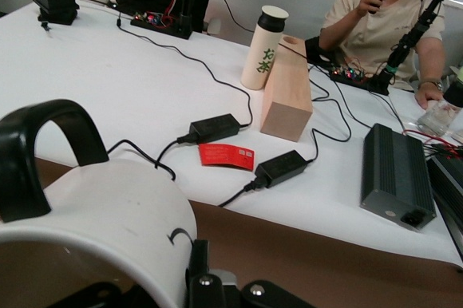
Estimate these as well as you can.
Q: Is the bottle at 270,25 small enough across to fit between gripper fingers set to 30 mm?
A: no
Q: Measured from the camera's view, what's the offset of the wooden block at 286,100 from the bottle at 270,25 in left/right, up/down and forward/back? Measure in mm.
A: right 23 mm, then down 189 mm, then back 61 mm
